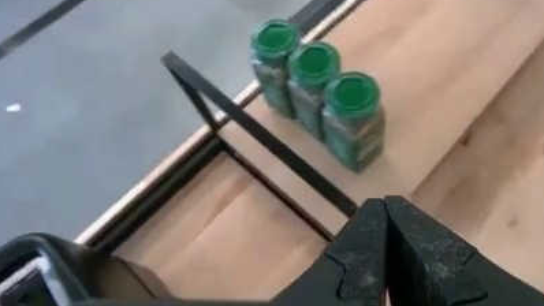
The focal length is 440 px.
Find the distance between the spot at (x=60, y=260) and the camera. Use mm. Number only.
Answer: 328
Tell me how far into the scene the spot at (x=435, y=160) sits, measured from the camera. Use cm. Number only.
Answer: 42.0
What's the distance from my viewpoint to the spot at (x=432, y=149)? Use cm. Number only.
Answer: 42.5
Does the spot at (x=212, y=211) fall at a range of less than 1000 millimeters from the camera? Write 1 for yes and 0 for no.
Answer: 1
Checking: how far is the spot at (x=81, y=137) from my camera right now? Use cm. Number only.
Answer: 154.2
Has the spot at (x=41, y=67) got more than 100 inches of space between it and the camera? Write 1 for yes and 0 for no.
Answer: 0
